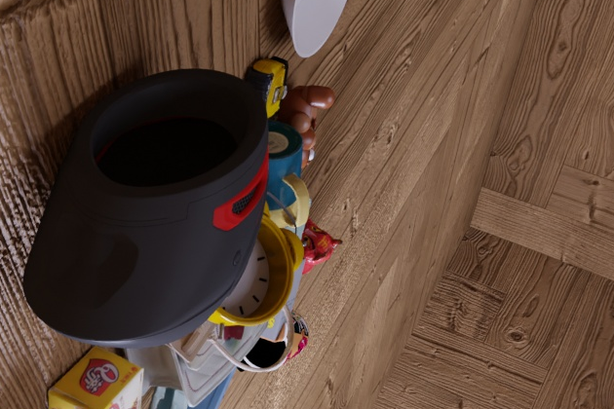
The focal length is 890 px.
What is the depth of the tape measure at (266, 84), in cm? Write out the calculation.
Edges: (267, 57), (267, 118)
True size ≈ 6.8 cm
Apparent size = 118 - 57 = 61 px
Depth = focal length * true size / apparent size = 890 * 6.8 / 61 = 99.2 cm
